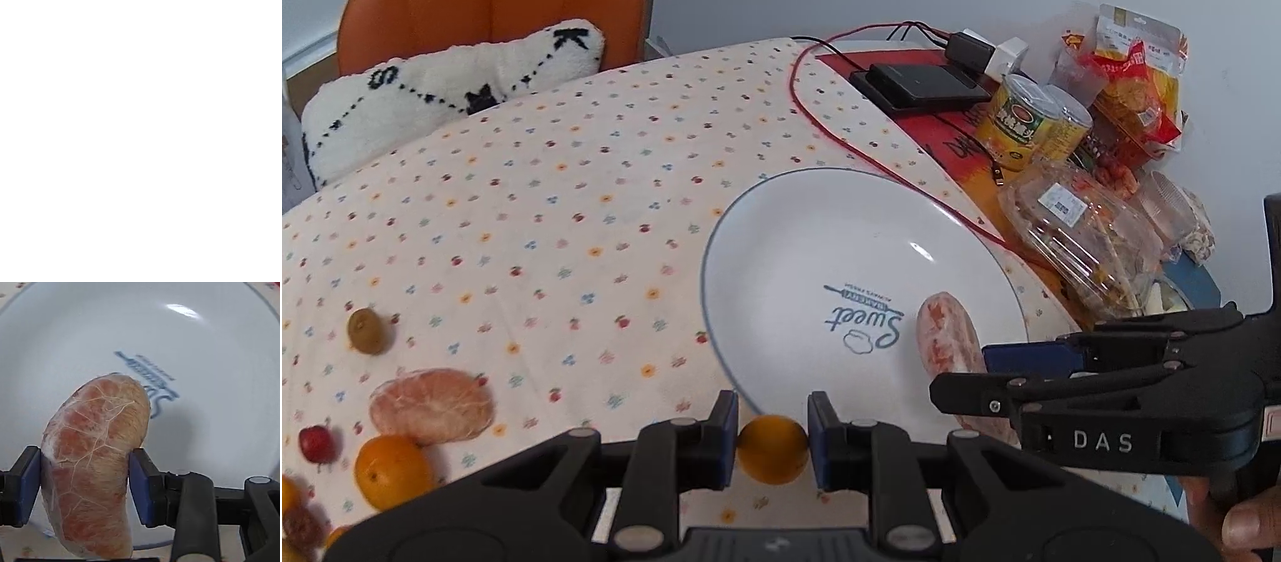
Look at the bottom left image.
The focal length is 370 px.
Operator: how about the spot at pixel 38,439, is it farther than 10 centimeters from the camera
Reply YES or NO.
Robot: YES
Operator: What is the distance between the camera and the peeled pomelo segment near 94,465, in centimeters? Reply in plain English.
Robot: The camera sees the peeled pomelo segment near 94,465 at a depth of 13.5 centimeters.
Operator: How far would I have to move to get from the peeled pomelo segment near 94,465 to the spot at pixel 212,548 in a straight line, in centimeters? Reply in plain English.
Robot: The vector from the peeled pomelo segment near 94,465 to the spot at pixel 212,548 has a length of 7.5 centimeters.
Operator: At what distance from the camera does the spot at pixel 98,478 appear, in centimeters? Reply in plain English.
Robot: The camera sees the spot at pixel 98,478 at a depth of 13.5 centimeters.
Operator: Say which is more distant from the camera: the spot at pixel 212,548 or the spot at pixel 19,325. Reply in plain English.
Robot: For the spot at pixel 212,548 versus the spot at pixel 19,325, the deeper object is the spot at pixel 19,325.
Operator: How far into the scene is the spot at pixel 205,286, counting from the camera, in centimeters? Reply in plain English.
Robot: The camera is separated from the spot at pixel 205,286 by 24.5 centimeters.
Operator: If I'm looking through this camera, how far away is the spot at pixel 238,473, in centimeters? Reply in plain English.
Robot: From the lens, the spot at pixel 238,473 is about 19.7 centimeters away.
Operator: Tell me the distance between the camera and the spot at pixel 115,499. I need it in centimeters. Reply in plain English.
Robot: In this image, the depth of the spot at pixel 115,499 is roughly 13.7 centimeters.
